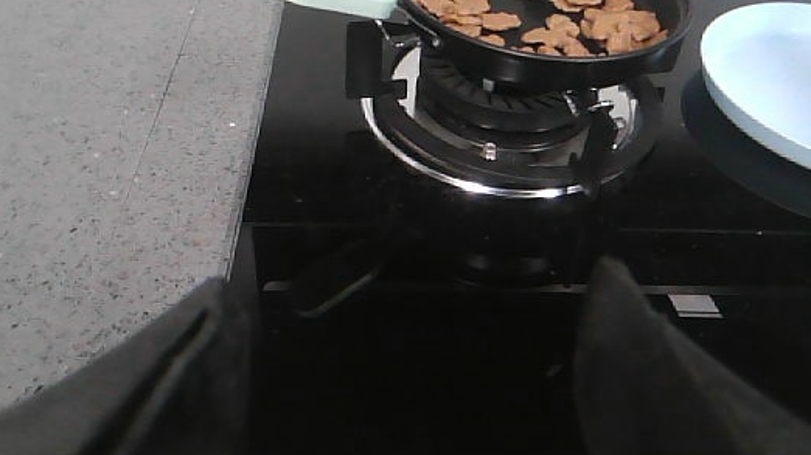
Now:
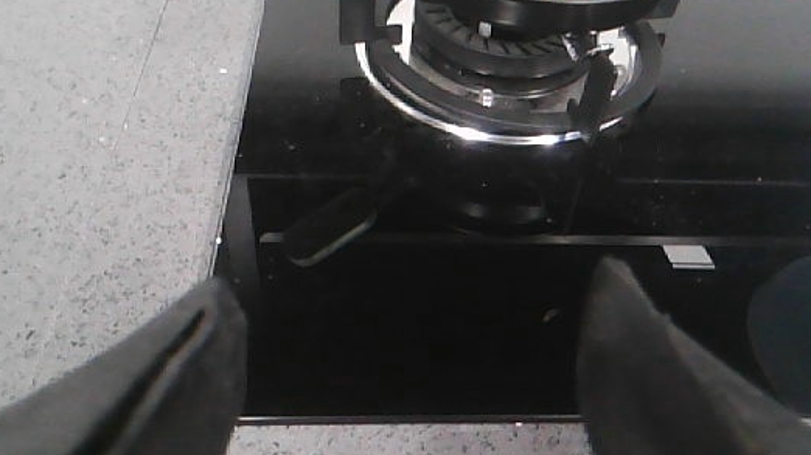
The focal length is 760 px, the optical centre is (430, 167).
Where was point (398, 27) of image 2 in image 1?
[403, 82]
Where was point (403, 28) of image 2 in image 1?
[408, 83]
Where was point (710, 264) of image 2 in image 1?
[716, 313]
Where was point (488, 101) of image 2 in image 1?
[491, 155]
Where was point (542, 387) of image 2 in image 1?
[547, 443]
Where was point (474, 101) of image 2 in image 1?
[477, 155]
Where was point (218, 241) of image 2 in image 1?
hidden
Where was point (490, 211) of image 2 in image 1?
[493, 263]
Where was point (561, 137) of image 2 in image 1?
[563, 190]
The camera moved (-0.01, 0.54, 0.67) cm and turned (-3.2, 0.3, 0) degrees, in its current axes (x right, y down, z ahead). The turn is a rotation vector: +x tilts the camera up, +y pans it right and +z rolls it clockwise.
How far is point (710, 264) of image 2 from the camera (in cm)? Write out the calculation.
Same point in image 1: (716, 313)
Lens distortion: small
Corrected for the turn = (716, 313) rotated by (3.2, -0.3, 0) degrees = (709, 269)
Disparity in y = 269 − 264 = 5 px, too small to triangulate
Depth by eye ≈ 35.6 cm
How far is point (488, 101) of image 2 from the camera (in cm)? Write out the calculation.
Same point in image 1: (491, 155)
Lens distortion: small
Corrected for the turn = (491, 155) rotated by (3.2, -0.3, 0) degrees = (487, 112)
Disparity in y = 112 − 101 = 11 px
Pixels from centre = 112 − 167 = -55 px
Depth = (focal length × move down − pixels from centre × move ahead) ÷ disparity = (760 × 0.54 − (-55) × 0.67) ÷ 11 = (410.4 − (-36.85)) ÷ 11 = 447.25 ÷ 11 = 40.7 cm
